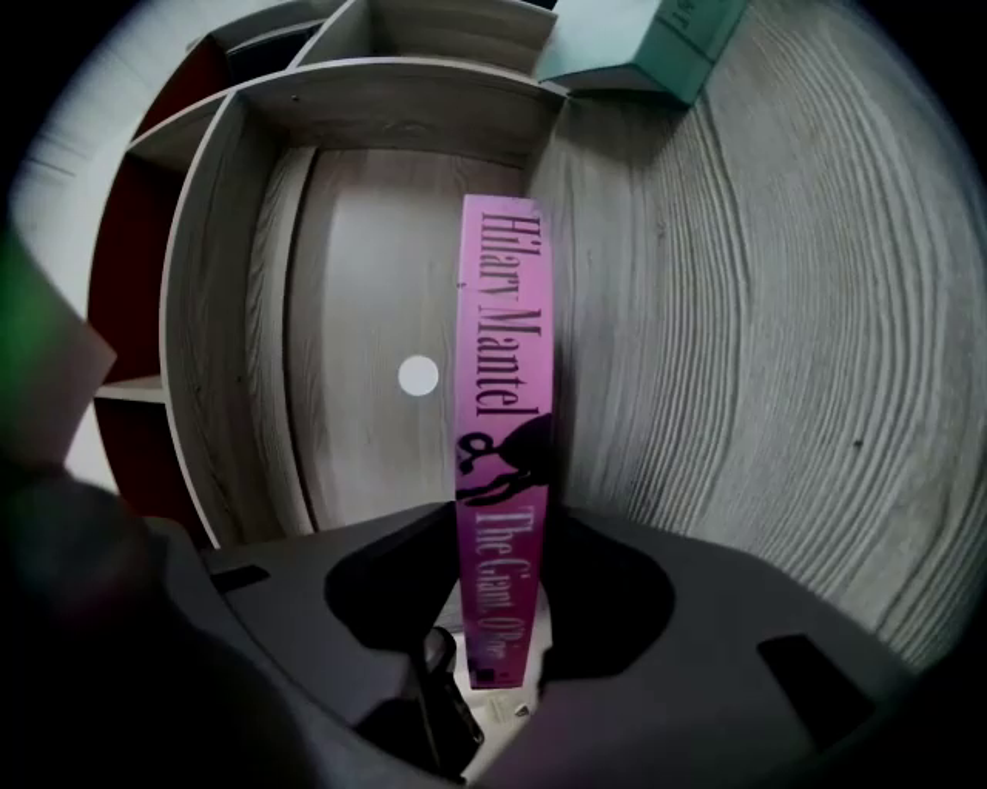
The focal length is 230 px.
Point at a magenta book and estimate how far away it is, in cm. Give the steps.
Position in the image: (505, 253)
Edge pixels: (457, 442), (549, 442)
Apparent size = 549 − 457 = 92 px
Actual size ≈ 3.2 cm
Depth = focal length × actual size ÷ apparent size = 230 × 3.2 ÷ 92 = 8.0 cm
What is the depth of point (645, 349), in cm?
9.8
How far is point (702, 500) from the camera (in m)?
0.067
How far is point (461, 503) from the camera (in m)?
0.081
